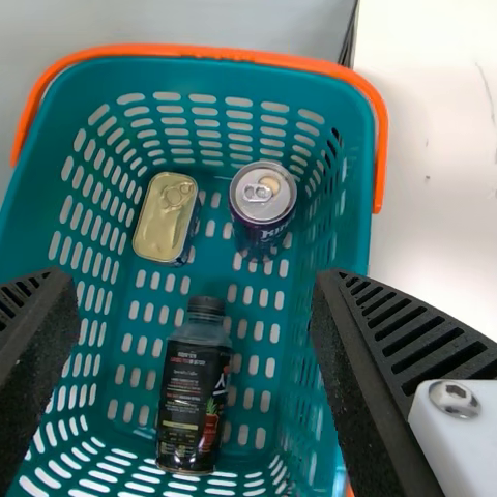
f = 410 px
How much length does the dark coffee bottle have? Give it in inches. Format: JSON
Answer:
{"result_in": 6.4}
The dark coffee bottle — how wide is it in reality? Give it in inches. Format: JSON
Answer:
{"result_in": 2.4}
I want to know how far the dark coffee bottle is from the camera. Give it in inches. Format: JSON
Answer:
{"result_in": 14.7}
